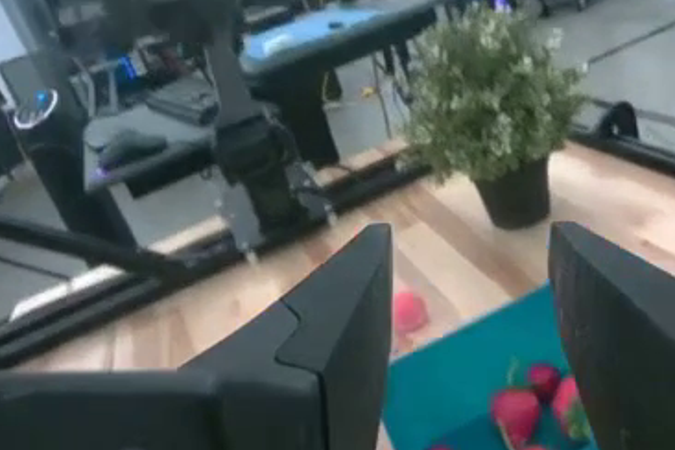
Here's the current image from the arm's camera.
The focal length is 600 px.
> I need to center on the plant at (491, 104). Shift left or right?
right
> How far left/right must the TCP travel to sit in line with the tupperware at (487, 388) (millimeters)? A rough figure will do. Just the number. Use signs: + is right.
39
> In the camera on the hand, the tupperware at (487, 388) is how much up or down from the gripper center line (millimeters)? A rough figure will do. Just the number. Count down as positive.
247
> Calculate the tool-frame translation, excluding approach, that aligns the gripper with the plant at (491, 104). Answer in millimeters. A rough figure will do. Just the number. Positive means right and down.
[55, 97]
